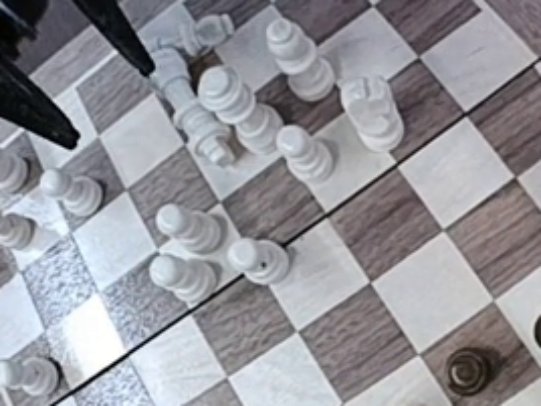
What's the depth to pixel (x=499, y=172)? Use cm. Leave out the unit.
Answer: 22.5
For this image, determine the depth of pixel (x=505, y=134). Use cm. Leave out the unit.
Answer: 22.8
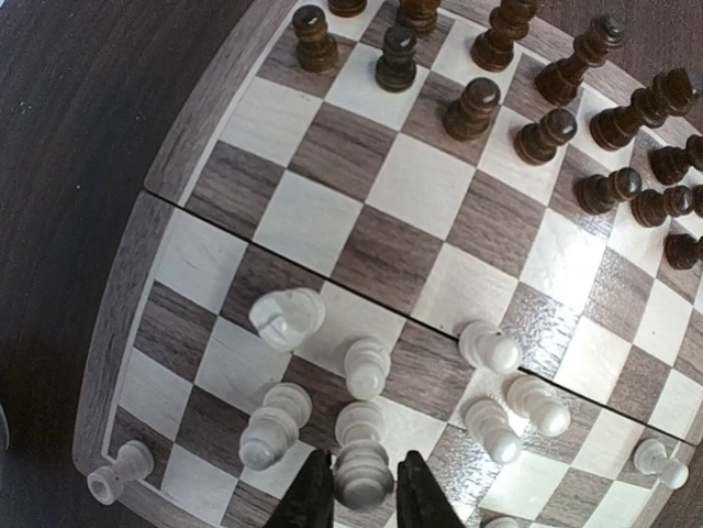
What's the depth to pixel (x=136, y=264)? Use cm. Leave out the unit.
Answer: 12.8
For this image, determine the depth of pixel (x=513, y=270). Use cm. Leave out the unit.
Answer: 12.4
